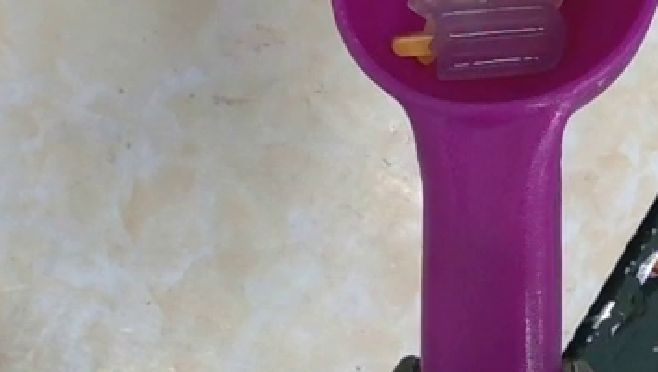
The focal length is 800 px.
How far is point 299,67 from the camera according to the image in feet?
0.981

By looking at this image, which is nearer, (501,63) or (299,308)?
(501,63)

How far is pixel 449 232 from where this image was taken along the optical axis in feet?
0.430

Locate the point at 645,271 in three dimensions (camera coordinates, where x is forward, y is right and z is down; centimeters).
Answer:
(32.7, 13.6, 3.6)

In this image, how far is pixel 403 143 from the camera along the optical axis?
30.8 centimetres

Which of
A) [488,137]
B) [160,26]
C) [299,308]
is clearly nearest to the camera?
[488,137]

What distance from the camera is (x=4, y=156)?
29.4 cm

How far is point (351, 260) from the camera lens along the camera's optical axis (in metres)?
0.313

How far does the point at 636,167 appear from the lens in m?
0.320

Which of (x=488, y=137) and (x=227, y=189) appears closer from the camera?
(x=488, y=137)

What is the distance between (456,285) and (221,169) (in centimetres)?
18.6

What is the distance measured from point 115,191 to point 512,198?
0.198 meters

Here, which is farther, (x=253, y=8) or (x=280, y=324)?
(x=280, y=324)

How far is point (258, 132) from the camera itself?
0.302 m

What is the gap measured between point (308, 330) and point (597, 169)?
13.3 centimetres

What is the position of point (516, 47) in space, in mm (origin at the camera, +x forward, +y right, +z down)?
(146, 34, -25)

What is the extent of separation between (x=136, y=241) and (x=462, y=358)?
0.662 ft

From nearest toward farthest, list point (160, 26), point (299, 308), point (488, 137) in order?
1. point (488, 137)
2. point (160, 26)
3. point (299, 308)

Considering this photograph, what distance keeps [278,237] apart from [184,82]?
6.3 cm

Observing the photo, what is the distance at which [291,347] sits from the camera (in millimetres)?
316

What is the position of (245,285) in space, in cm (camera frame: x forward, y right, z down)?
(31.0, -3.0, 3.8)

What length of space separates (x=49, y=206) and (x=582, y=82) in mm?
215

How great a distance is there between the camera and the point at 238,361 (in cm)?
31.5
